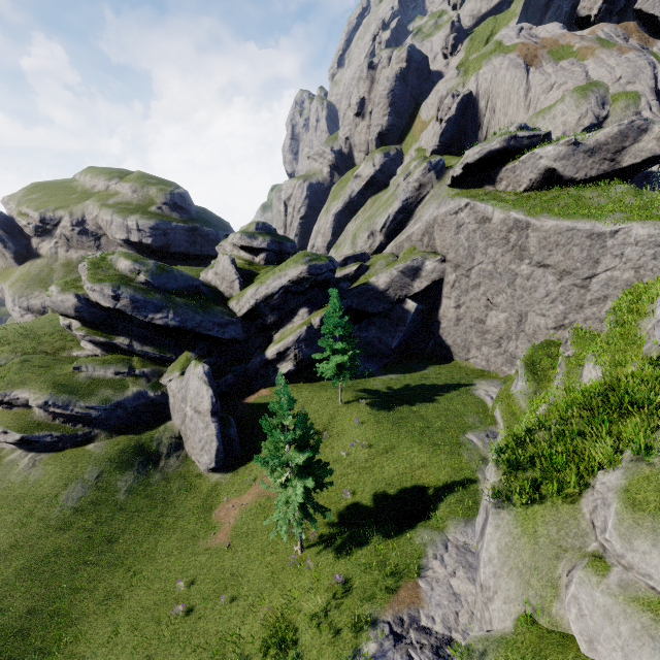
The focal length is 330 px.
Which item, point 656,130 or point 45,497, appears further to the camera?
point 656,130

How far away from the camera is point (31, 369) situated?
30.5 metres

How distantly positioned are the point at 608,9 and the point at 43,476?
3677 inches

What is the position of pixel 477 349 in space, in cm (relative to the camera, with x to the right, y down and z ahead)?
(1616, 208, 3603)

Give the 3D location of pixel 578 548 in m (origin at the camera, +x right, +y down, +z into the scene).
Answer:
(6.77, 5.95, 9.01)

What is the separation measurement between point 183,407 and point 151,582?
13.1 m

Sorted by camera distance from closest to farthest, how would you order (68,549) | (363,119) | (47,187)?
(68,549), (47,187), (363,119)

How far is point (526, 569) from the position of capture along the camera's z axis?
946 centimetres

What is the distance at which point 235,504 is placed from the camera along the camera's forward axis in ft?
80.0

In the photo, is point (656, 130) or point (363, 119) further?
point (363, 119)

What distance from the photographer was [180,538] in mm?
22516

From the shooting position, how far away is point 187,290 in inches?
1361

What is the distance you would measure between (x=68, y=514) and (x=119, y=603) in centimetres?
800

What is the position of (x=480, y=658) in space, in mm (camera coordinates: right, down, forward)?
(3865, 8460, 8500)

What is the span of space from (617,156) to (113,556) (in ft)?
171

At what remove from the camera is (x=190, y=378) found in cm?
2933

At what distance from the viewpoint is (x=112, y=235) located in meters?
51.3

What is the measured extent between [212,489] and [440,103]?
66.3 m

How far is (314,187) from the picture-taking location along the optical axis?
7006 cm

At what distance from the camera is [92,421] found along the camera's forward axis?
28.9m

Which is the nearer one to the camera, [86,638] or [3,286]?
[86,638]

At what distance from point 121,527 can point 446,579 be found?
21.7m

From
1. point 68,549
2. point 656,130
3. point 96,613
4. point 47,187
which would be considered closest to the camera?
point 96,613
